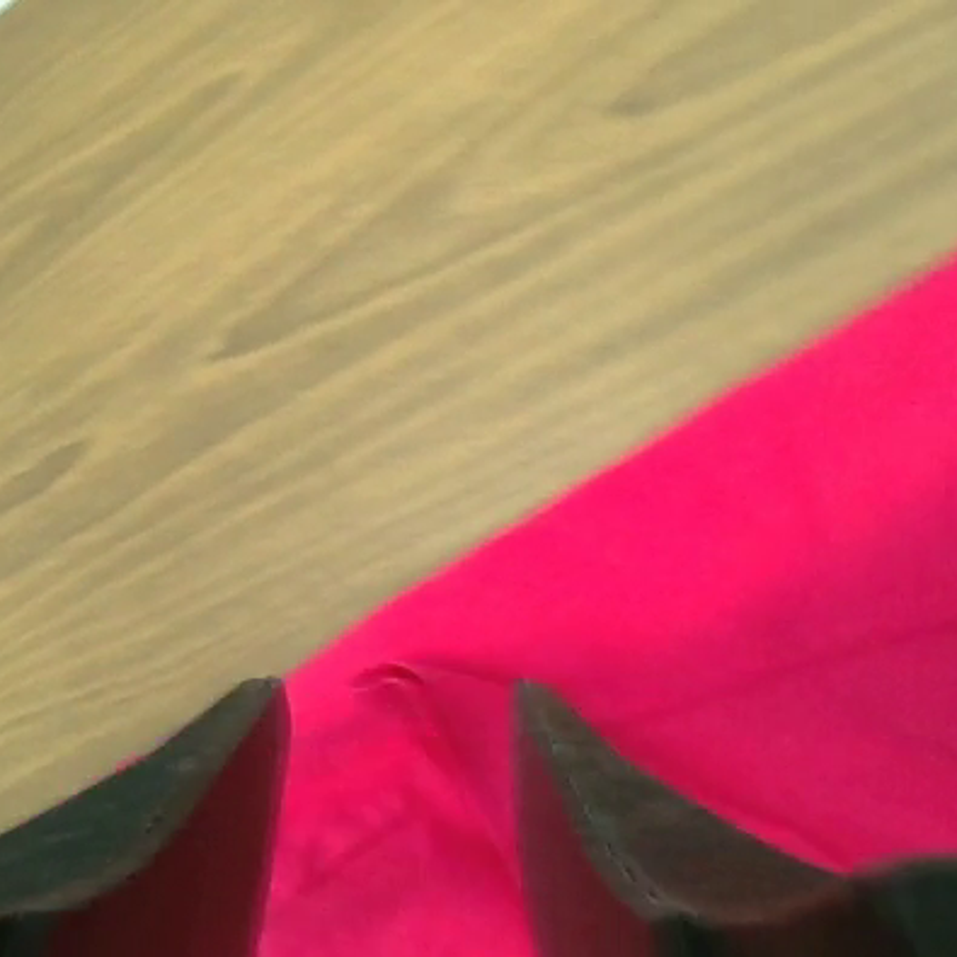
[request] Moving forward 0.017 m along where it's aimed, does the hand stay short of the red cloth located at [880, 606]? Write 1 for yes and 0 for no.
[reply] 1
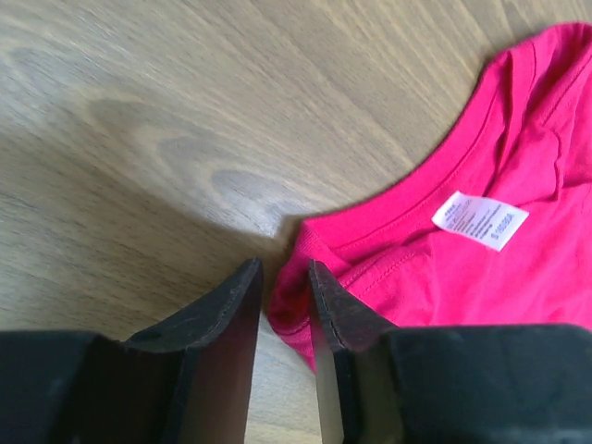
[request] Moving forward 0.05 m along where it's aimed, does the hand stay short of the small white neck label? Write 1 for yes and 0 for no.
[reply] 0
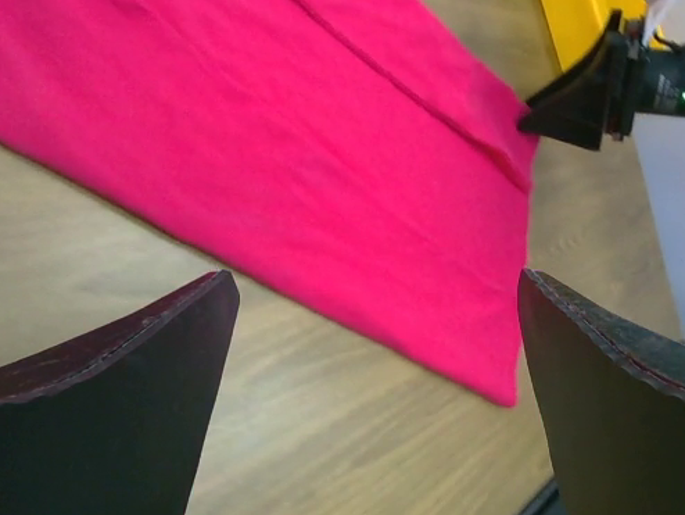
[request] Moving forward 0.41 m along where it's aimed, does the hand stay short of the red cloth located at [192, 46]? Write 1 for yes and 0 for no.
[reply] 0
